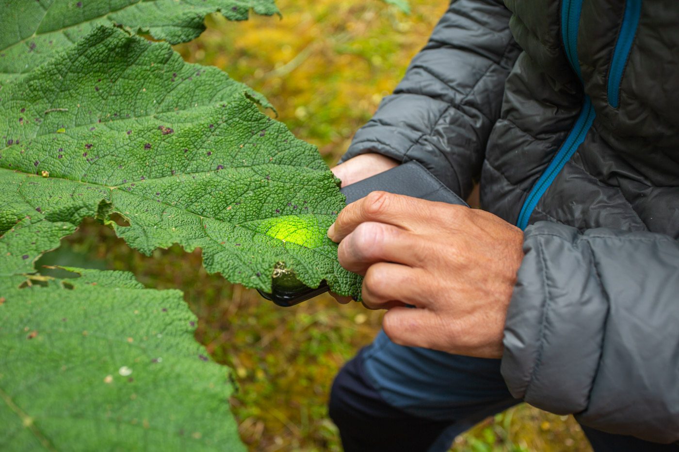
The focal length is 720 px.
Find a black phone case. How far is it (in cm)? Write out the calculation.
Pixel: (353, 192)
Edge pixels: (271, 300), (426, 169)
Size in the image = sqrt((426 - 271)^2 + (300 - 169)^2) = 203 px
Actual size ≈ 12.0 cm
Depth = focal length * actual size / size in the image = 720 * 12.0 / 203 = 42.6 cm
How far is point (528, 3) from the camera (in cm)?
38.7
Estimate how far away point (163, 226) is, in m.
0.357
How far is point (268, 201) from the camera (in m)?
0.381
